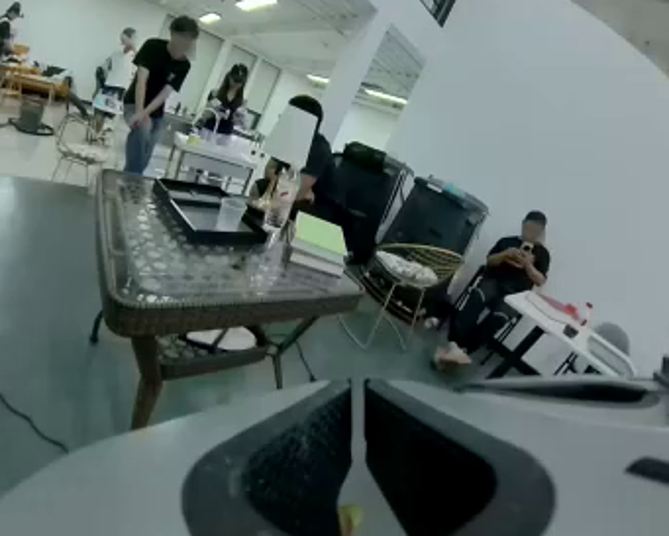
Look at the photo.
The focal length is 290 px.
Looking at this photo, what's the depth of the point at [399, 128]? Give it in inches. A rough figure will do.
It's 125 in away.
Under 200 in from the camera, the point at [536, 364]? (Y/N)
Y
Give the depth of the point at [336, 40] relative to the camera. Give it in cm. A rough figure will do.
Around 387 cm.
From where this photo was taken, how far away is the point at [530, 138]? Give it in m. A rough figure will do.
2.21 m or so.
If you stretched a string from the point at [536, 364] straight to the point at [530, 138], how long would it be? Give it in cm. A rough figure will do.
It's about 200 cm.
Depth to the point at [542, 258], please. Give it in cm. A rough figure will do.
Close to 206 cm.
